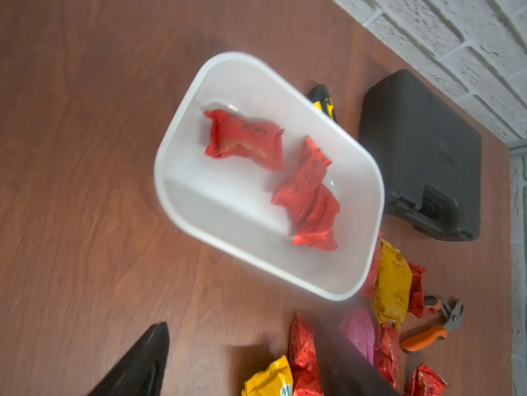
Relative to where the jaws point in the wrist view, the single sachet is 4 cm up.
